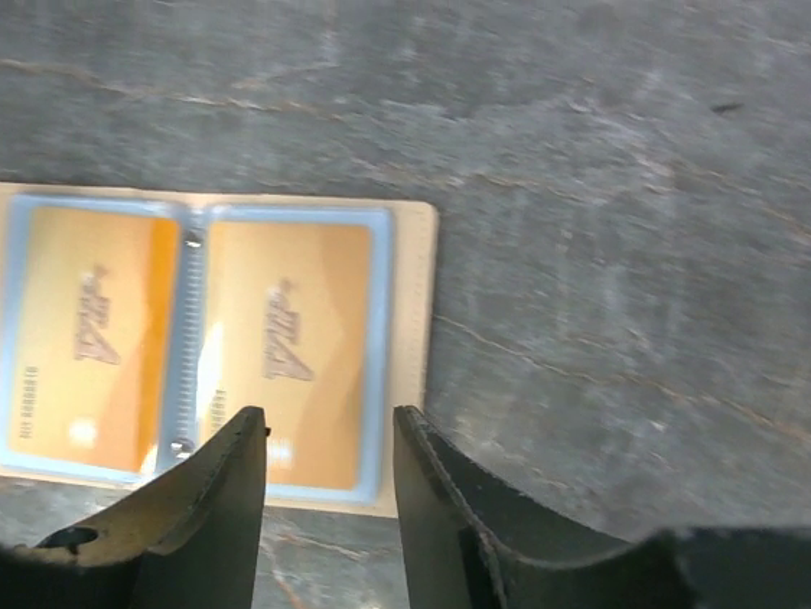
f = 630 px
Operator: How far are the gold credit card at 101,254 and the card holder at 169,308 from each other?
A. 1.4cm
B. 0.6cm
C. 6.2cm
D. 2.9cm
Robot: D
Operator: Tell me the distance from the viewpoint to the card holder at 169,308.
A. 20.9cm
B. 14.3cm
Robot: A
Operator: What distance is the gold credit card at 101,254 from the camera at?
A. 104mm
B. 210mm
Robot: B
